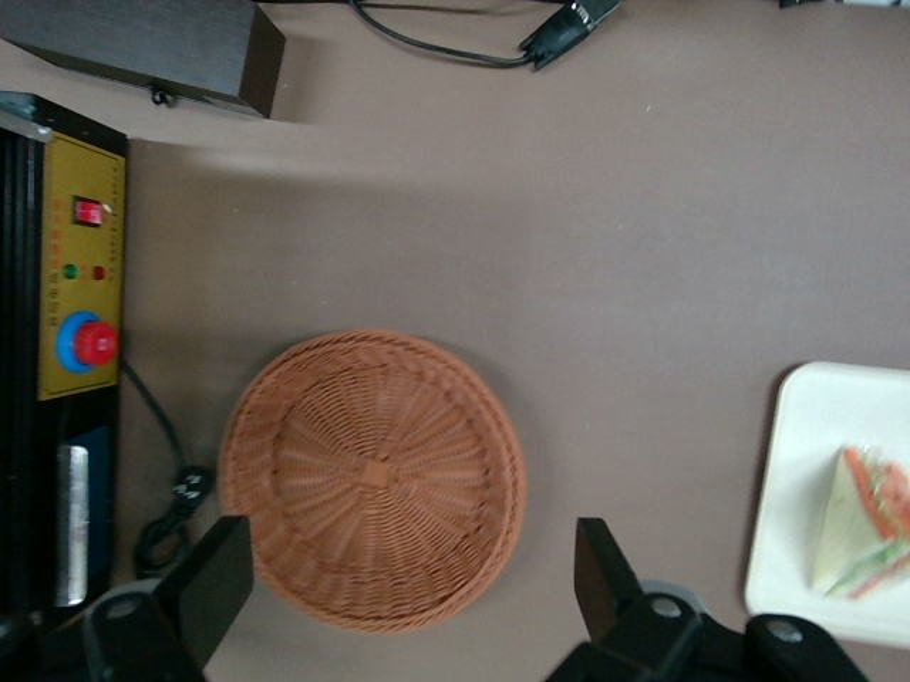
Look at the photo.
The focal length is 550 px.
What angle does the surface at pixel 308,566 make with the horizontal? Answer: around 49°
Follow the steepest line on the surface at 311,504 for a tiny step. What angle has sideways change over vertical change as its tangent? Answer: around 88°
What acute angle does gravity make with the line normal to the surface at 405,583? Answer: around 47°
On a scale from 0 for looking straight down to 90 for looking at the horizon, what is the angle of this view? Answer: around 7°
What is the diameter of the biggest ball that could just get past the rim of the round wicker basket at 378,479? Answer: around 27.3 centimeters
